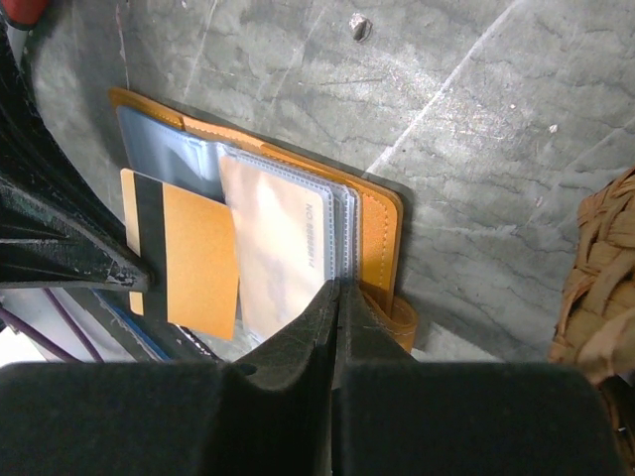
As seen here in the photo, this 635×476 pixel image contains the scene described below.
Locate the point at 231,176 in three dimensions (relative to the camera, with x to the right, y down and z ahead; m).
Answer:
(-0.032, -0.023, 0.165)

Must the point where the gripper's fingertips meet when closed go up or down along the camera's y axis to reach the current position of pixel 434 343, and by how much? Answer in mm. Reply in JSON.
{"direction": "down", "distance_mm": 19}

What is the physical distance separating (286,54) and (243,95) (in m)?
0.028

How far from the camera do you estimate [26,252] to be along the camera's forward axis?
0.656 ft

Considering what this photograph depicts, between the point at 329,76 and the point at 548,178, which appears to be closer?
the point at 548,178

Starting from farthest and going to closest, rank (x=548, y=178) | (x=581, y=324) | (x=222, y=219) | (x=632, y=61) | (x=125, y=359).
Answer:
(x=125, y=359) > (x=222, y=219) > (x=548, y=178) > (x=632, y=61) > (x=581, y=324)

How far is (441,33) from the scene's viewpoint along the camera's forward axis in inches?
3.89

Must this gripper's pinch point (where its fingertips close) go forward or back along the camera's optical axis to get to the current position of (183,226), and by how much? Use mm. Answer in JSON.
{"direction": "forward", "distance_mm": 40}

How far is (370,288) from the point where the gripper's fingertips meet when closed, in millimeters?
11

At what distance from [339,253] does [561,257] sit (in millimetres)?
67

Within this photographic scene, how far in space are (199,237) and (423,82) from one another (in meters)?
0.119

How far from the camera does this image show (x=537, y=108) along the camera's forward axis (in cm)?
9.2

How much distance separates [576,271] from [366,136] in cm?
7.6

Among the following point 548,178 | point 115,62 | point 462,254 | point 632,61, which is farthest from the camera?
point 115,62

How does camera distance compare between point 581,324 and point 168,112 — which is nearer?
point 581,324

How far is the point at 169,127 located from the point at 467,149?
125 mm

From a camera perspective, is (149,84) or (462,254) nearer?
(462,254)

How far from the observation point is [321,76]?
12.8cm

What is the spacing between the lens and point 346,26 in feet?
0.377

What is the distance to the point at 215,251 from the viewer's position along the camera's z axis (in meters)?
0.191

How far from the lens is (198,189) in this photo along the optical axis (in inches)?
7.28

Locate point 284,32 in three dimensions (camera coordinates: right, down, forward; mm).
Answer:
(-10, -62, 130)

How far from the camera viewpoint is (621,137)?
8.3cm

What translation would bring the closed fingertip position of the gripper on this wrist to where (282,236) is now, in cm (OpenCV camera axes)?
(-2.1, -1.9, 1.1)

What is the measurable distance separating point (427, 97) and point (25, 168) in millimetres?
162

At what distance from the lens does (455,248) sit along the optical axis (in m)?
0.124

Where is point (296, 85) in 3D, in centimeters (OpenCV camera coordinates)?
(-0.6, -4.8, 13.6)
